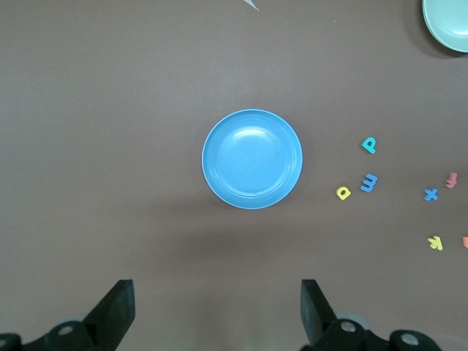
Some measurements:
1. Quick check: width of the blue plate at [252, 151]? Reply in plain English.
7.7 in or so.
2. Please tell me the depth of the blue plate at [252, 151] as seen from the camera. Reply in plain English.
That's 22.5 in.
